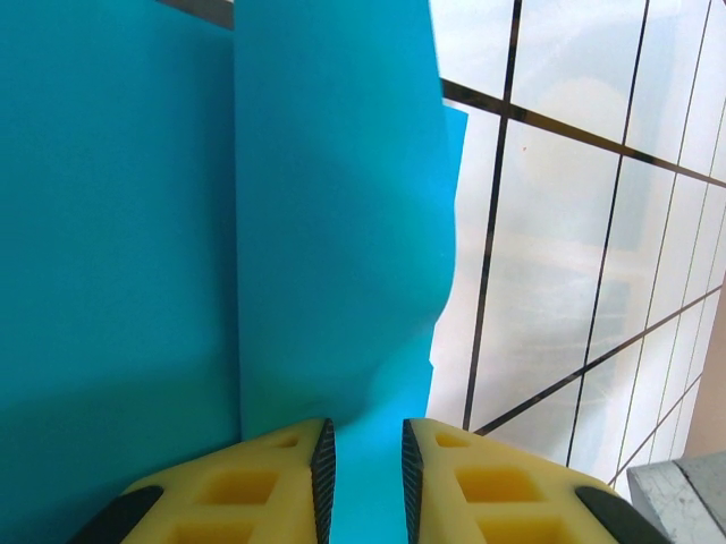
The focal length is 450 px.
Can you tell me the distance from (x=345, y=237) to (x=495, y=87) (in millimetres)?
64

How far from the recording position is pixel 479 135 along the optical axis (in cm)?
11.5

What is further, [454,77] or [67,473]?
[454,77]

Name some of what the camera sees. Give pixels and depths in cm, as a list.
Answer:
- paper [318, 227]: 8.1 cm

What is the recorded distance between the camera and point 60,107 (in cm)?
5.4

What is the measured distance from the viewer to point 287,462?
0.231 feet

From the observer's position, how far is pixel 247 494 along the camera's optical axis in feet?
0.233

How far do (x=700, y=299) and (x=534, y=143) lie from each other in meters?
0.368

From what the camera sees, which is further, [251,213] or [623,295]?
[623,295]

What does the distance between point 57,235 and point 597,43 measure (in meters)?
0.172

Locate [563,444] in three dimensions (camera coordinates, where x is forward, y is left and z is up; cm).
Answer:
(20.8, -9.4, -8.0)

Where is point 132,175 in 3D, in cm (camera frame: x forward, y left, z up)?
(6.0, 3.1, 1.3)

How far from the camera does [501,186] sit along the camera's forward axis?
0.128m

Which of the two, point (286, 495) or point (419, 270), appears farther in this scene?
point (419, 270)

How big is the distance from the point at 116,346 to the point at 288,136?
0.135 ft

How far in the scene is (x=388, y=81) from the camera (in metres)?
0.084

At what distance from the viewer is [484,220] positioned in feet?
0.410

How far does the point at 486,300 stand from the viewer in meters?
0.134
